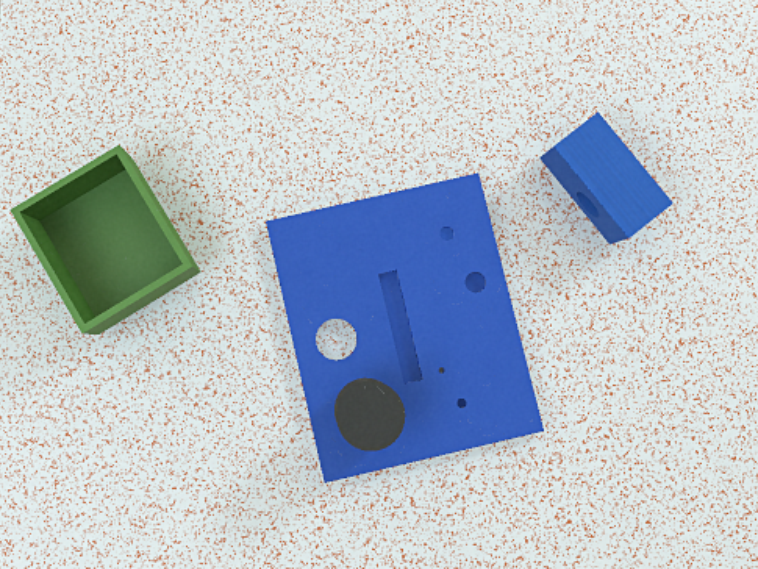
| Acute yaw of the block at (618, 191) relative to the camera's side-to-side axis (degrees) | 52 |
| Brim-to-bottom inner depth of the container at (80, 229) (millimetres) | 51 |
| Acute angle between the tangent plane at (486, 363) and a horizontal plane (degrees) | 0 |
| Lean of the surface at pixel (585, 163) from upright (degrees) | 90 |
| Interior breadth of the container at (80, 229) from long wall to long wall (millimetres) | 72 |
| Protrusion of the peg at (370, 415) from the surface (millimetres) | 55 |
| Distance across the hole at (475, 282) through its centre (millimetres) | 14 |
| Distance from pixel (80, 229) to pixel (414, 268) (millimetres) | 232 |
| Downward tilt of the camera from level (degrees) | 85 |
